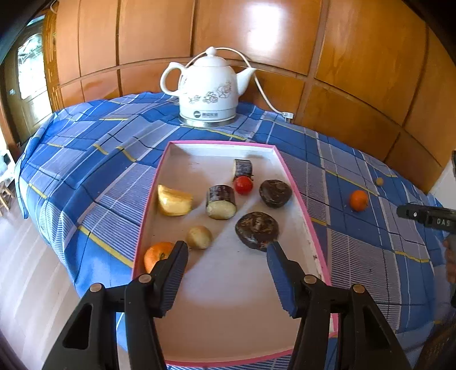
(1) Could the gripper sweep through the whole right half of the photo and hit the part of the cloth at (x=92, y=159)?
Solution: no
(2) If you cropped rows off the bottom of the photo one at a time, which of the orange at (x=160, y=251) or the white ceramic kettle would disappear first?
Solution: the orange
